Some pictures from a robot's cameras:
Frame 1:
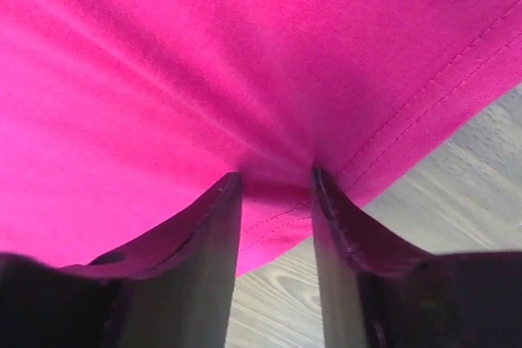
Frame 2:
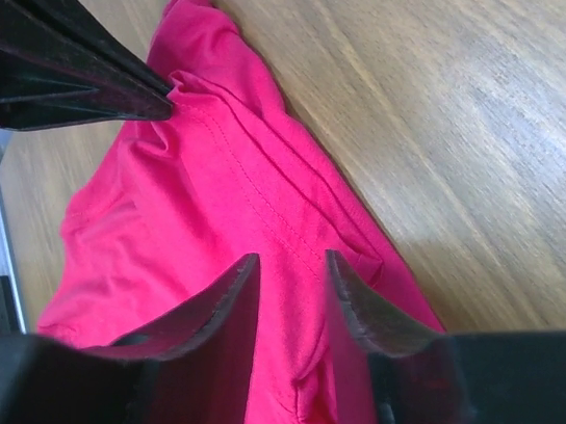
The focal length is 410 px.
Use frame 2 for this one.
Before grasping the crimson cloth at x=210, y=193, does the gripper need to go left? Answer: yes
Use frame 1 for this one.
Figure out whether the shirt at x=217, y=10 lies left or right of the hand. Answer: left
